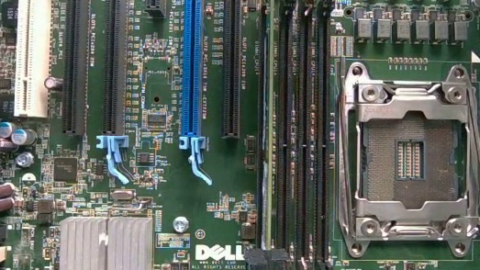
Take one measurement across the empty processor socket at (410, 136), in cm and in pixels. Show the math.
Real size ~ 8.4 cm
Edges: (409, 239), (411, 81)
Size in pixels = sqrt((411 - 409)**2 + (239 - 81)**2) = 158 px
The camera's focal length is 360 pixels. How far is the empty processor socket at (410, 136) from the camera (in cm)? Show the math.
Depth = focal length * real size / size in pixels = 360 * 8.4 / 158 = 19.1 cm
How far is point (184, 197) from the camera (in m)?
0.192
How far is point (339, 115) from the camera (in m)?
0.192
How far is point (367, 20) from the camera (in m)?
0.193
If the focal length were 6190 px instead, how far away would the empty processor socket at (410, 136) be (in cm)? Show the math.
Depth = focal length * real size / size in pixels = 6190 * 8.4 / 158 = 329.1 cm
